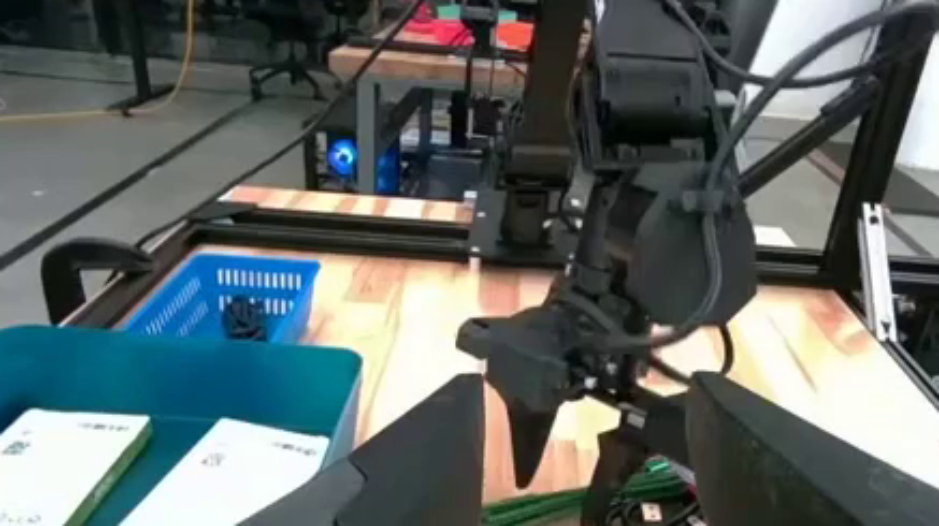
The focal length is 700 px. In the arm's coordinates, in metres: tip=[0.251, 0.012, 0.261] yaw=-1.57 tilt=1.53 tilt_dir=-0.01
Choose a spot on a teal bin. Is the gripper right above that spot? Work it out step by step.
Teal bin: at (278, 368)
Where the gripper would land: below the picture
Gap right in the picture ≈ -0.171 m
Gap up in the picture ≈ 0.335 m
Picture right, in the arm's axes = (cos(yaw), sin(yaw)) = (cos(-1.57), sin(-1.57)) = (0.001, -1.000)
Picture up, in the arm's axes = (-sin(yaw), cos(yaw)) = (1.000, 0.001)
Move = gap right * picture right + gap up * picture up = -0.171 * (0.001, -1.000) + 0.335 * (1.000, 0.001) = (0.335, 0.171) m
New position = tip + move = (0.251, 0.012) + (0.335, 0.171) = (0.586, 0.183) m
Distance to move = sqrt(0.335^2 + 0.171^2) = 0.376 m
Lined up (within 0.02 m)? 0.376 >= 0.02, so no
